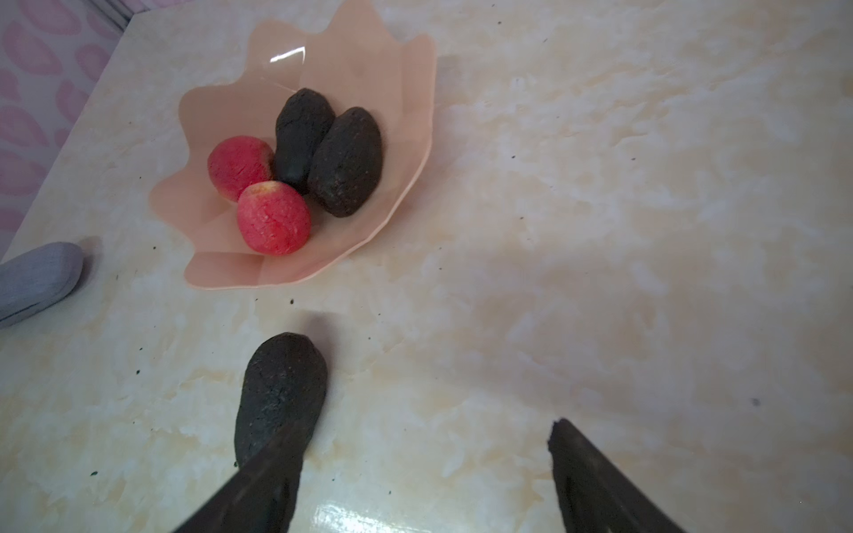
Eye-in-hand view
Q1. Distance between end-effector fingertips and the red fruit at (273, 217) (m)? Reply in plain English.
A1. Close to 0.185 m.

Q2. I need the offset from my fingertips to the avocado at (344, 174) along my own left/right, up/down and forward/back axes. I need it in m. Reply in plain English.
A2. Move 0.057 m left, 0.043 m up and 0.171 m forward.

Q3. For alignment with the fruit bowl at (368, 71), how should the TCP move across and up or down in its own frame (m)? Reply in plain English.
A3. To center the fruit bowl at (368, 71) on the tool axis, the gripper moves 0.047 m left and 0.113 m up.

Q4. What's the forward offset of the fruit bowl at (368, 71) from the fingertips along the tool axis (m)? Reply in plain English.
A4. It's 0.259 m.

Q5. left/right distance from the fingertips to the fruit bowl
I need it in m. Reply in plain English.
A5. My estimate is 0.047 m left.

